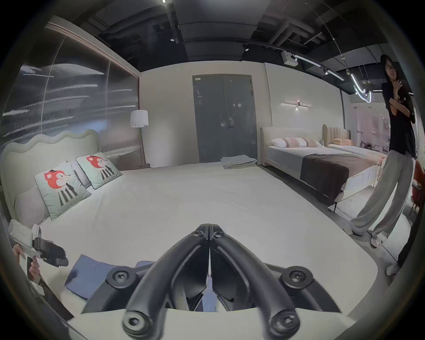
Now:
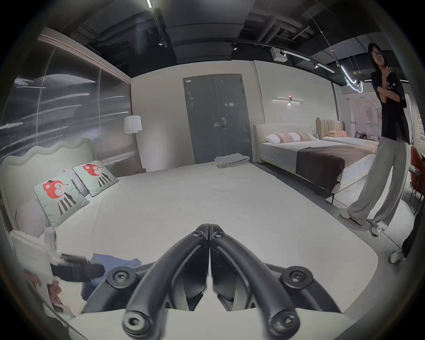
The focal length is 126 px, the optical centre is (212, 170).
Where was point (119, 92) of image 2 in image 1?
[128, 85]
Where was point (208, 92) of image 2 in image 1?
[217, 91]
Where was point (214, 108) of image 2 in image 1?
[222, 108]
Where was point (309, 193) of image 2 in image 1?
[312, 199]
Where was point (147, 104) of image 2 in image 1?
[155, 99]
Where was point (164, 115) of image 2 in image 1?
[172, 112]
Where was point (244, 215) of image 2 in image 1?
[251, 219]
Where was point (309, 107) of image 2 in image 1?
[316, 113]
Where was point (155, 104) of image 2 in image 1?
[163, 100]
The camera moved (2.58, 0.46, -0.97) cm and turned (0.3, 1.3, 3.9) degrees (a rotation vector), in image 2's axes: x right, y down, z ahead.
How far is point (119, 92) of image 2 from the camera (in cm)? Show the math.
Match in image 1: (128, 85)
Lens distortion: too large to triangulate
Depth by eye ≈ 191.8 cm
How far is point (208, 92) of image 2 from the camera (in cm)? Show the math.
Match in image 1: (217, 91)
Lens distortion: too large to triangulate
Depth by eye ≈ 258.9 cm
